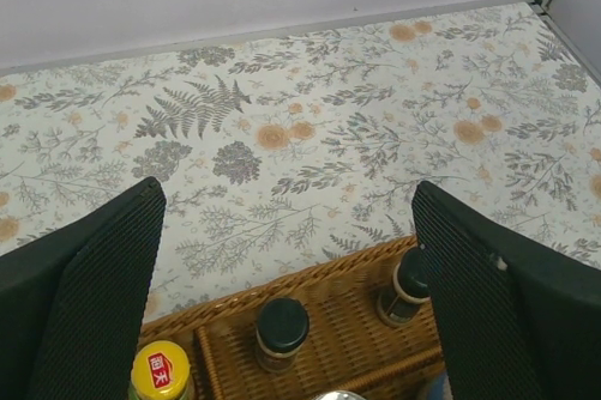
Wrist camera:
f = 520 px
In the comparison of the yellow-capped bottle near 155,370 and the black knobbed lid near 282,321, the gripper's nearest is the yellow-capped bottle.
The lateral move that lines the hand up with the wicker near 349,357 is 5.2 cm right.
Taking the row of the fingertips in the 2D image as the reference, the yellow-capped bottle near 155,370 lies below it.
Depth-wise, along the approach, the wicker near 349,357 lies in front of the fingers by 6.3 cm.
